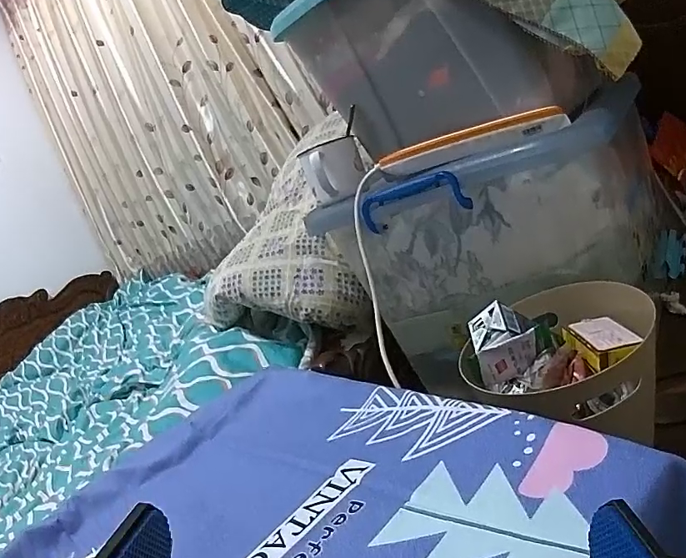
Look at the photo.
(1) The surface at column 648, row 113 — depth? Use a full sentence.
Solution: From the lens, the surface at column 648, row 113 is about 1148 mm away.
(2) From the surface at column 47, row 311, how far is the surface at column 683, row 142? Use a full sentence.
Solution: The straight-line distance between the surface at column 47, row 311 and the surface at column 683, row 142 is 2597 mm.
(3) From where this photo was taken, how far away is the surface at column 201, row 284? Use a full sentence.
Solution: The depth of the surface at column 201, row 284 is 1995 mm.
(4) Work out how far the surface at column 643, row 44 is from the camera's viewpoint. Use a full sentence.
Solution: The range from the camera to the surface at column 643, row 44 is 1092 mm.
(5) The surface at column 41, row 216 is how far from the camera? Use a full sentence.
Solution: From the look of it, the surface at column 41, row 216 is 2340 mm from the camera.
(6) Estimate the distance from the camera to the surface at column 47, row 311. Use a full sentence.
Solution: The distance between the lens and the surface at column 47, row 311 is 2227 mm.
